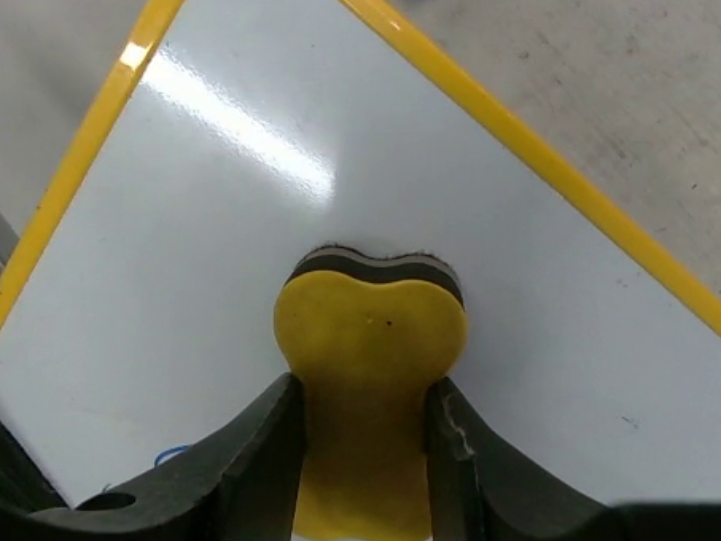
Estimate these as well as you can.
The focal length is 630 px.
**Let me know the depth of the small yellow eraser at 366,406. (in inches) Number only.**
5

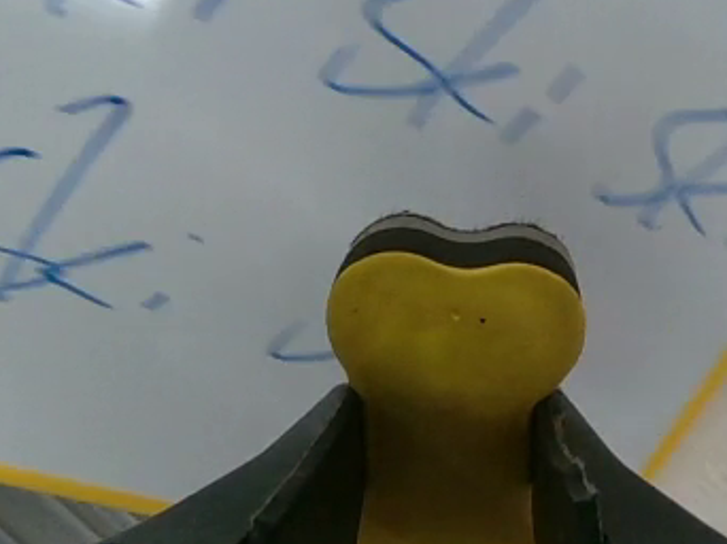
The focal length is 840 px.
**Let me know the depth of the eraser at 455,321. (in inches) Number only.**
5

